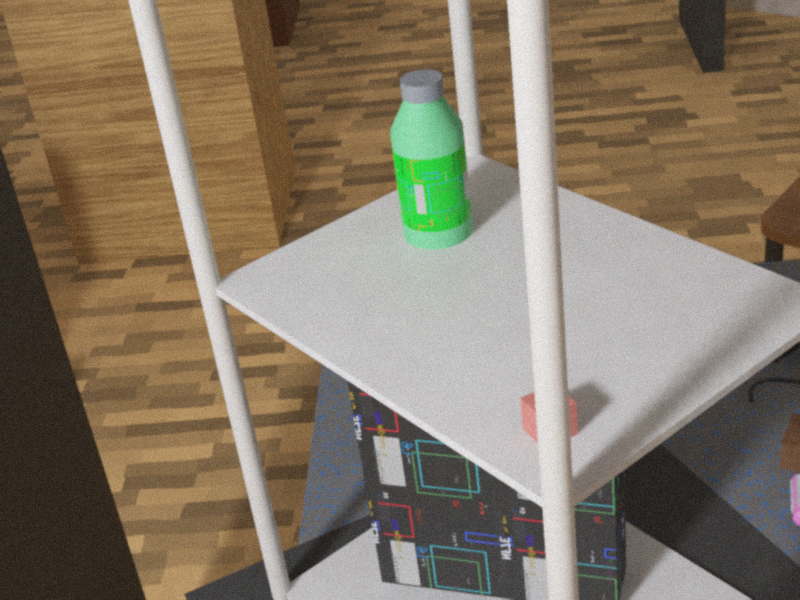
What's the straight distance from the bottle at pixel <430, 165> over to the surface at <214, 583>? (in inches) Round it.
18
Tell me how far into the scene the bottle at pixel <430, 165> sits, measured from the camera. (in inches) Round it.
35
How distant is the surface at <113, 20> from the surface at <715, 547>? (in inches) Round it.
77
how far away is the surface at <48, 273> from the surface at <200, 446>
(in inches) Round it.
33
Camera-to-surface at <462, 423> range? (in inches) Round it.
29
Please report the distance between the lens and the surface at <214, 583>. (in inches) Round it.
44
